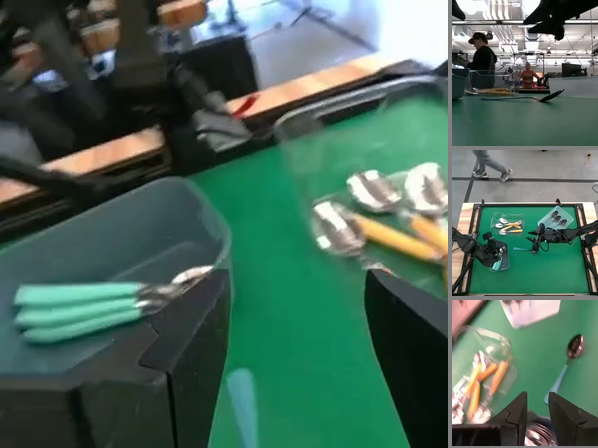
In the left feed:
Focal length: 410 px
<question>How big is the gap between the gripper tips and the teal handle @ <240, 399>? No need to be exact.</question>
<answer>9 inches</answer>
